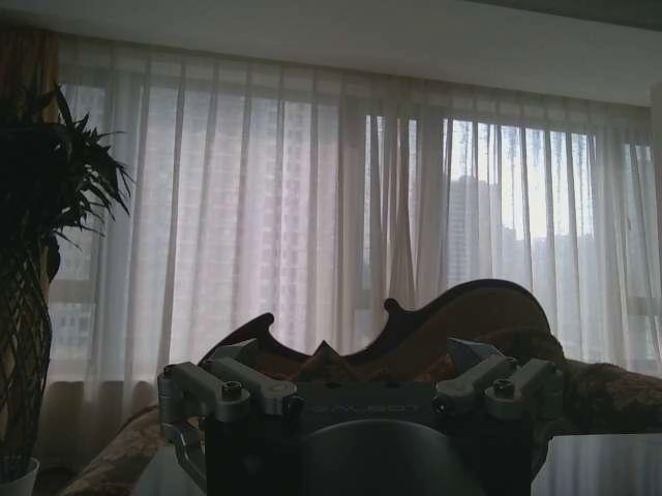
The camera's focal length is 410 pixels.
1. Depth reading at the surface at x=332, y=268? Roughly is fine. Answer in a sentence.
Along the camera's viewing axis, the surface at x=332, y=268 is 2.4 metres out.
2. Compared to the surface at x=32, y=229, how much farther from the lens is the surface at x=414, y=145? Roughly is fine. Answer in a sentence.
The extra depth of the surface at x=414, y=145 over the surface at x=32, y=229 is 1.1 metres.
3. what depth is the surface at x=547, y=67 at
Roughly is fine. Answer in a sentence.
The z-distance from the camera to the surface at x=547, y=67 is 2.2 metres.
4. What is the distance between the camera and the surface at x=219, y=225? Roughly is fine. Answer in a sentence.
In this image, the depth of the surface at x=219, y=225 is roughly 2.3 metres.
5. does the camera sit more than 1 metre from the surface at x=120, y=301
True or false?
True.
